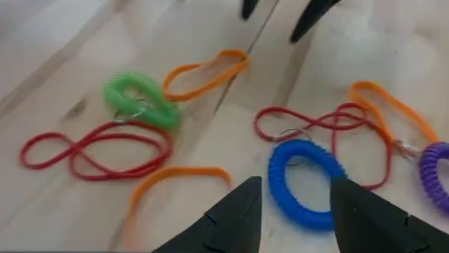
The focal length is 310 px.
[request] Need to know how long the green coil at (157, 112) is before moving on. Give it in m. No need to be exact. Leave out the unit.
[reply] 0.05
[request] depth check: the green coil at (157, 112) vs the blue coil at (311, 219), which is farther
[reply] green coil
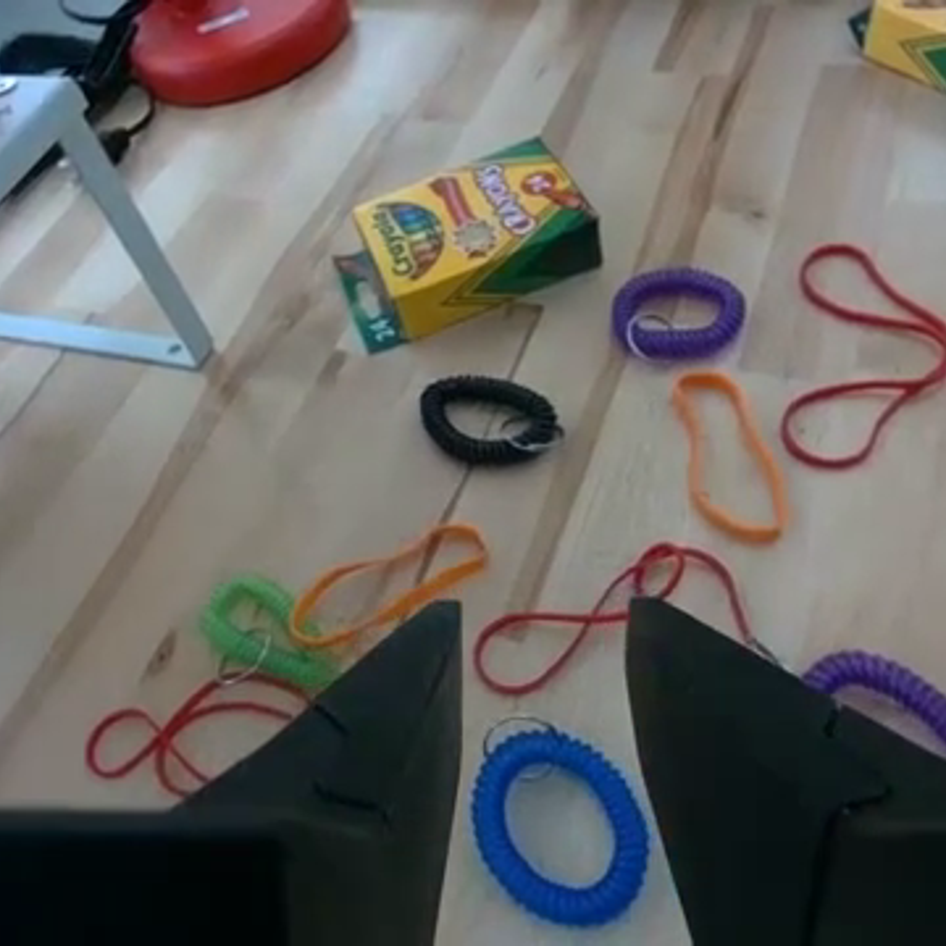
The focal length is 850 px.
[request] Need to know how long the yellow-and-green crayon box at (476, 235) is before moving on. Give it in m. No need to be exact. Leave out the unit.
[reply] 0.12
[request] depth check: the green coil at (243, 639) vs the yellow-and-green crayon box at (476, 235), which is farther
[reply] yellow-and-green crayon box
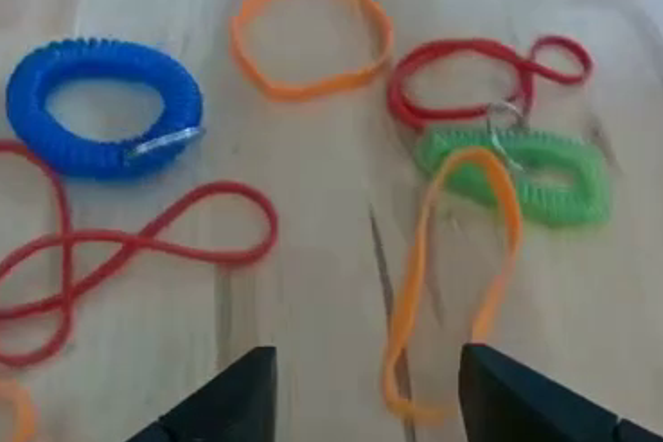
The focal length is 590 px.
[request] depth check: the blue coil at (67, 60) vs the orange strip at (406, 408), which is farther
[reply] blue coil
